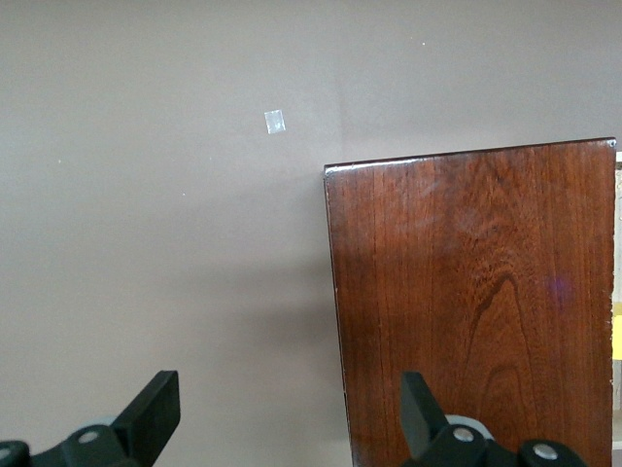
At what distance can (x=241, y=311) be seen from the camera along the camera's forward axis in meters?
0.562

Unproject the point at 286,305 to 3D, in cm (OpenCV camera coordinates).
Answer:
(-4.1, 10.1, 56.1)

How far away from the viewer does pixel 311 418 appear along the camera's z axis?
58.8 cm

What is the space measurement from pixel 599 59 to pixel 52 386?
92.6cm

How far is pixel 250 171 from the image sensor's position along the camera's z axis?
533 mm

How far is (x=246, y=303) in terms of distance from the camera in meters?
0.560

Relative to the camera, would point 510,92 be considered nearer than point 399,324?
No

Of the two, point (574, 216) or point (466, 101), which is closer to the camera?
point (574, 216)

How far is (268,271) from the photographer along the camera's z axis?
1.817 ft

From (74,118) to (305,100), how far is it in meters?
0.324

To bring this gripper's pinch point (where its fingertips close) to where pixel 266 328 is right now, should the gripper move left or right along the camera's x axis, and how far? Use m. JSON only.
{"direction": "left", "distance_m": 0.061}

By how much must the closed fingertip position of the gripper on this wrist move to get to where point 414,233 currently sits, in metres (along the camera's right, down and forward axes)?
(0.100, -0.066, 0.172)

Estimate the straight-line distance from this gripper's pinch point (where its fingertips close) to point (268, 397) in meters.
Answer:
0.461

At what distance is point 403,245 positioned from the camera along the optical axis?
33.8cm

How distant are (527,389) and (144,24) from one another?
0.630 m

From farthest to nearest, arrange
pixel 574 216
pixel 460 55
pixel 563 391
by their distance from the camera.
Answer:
pixel 460 55, pixel 563 391, pixel 574 216

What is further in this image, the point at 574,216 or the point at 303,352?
the point at 303,352

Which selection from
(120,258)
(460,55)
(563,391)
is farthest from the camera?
(120,258)

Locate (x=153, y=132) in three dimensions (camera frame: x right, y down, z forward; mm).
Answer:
(-225, -147, 524)

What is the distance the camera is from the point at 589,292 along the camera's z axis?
0.345m

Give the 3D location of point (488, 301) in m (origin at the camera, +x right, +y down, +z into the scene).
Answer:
(0.161, 0.058, 0.346)

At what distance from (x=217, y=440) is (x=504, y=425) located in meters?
0.432

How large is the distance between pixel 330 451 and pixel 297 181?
0.428 metres

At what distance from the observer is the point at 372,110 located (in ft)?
1.708

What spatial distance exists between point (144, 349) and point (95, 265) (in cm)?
14.6

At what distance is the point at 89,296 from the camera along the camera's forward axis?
1.834ft

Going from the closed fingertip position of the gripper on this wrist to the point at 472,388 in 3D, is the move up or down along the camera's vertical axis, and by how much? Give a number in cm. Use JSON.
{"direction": "down", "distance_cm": 8.2}
